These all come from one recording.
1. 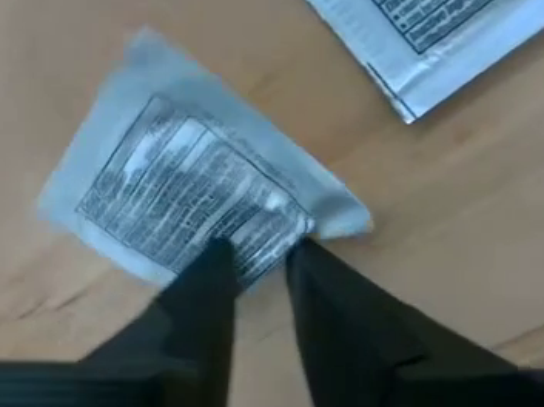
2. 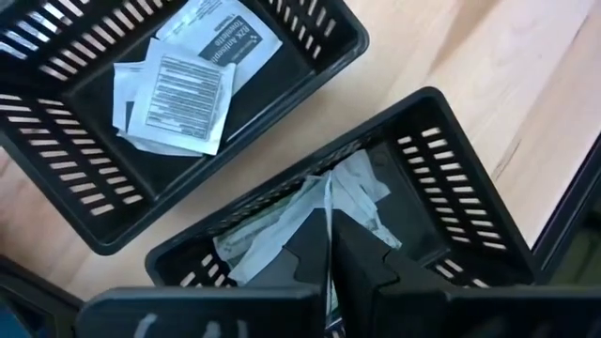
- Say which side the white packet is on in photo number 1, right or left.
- left
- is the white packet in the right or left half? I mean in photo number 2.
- left
